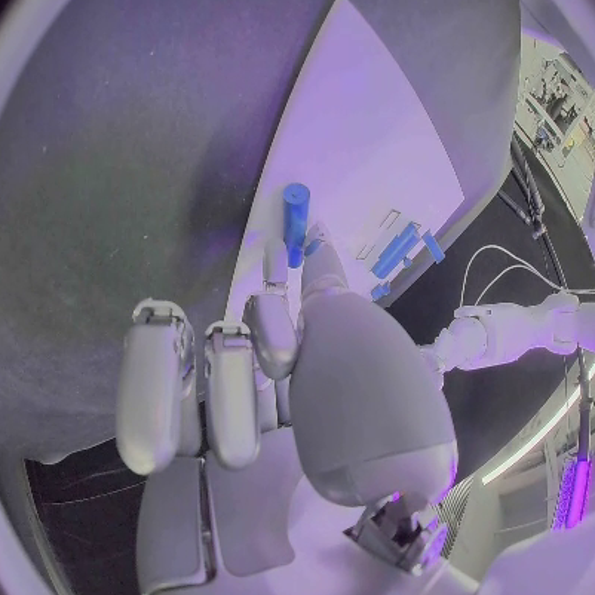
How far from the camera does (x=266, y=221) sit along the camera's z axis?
11.4cm

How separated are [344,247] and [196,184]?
136 mm

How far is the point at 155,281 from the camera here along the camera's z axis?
0.331 ft

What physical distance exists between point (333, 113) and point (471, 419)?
1254 millimetres

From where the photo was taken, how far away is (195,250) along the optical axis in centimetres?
10.4

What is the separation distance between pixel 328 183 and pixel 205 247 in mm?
79

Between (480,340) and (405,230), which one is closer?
(405,230)

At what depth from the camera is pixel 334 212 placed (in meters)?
0.138

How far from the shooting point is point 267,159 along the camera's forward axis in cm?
8.7

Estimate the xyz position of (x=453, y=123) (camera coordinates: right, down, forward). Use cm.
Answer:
(13.6, -12.6, 11.9)

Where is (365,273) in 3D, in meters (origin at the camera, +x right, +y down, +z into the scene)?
(0.095, -0.027, 0.270)

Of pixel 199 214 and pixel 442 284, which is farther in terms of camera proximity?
pixel 442 284

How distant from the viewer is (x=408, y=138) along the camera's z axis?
0.112 metres

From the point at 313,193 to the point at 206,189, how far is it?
0.061 meters

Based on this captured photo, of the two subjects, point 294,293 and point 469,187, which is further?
point 469,187

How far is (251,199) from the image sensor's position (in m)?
0.103

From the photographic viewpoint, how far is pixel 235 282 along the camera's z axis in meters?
0.142

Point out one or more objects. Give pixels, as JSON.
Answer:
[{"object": "small blue cylindrical peg", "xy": [296, 221]}]
